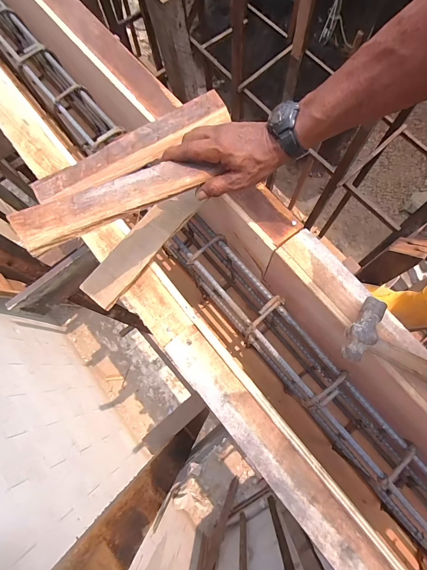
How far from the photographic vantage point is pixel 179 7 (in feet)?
1.694

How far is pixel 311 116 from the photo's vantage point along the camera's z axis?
322 mm

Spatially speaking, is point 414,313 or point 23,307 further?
point 23,307

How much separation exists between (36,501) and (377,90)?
219.1 cm

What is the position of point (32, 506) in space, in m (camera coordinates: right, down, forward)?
(-0.945, 1.169, 1.542)

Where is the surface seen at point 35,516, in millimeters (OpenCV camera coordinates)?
(-909, 1195, 1509)

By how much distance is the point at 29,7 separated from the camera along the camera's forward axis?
0.659 metres

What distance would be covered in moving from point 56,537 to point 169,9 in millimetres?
2138

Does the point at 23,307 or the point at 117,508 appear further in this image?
the point at 23,307

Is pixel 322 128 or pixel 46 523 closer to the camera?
pixel 322 128

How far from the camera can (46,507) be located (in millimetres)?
1604

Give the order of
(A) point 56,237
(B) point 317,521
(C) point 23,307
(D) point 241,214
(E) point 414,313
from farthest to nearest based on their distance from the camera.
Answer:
(C) point 23,307
(E) point 414,313
(D) point 241,214
(B) point 317,521
(A) point 56,237

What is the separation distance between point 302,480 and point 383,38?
49.1cm

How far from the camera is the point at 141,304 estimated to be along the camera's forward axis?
453mm

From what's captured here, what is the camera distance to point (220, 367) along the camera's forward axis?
41.1 cm

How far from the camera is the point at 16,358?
91.00 inches

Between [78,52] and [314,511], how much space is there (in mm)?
887

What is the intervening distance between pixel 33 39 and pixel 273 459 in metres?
0.961

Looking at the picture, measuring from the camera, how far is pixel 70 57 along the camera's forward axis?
0.635m

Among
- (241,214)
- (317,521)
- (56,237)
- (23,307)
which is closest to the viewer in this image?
(56,237)

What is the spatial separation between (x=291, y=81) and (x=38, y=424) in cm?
276.8

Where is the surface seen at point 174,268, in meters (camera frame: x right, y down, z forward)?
(-0.097, -0.042, 0.757)

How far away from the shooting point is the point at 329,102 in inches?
12.13
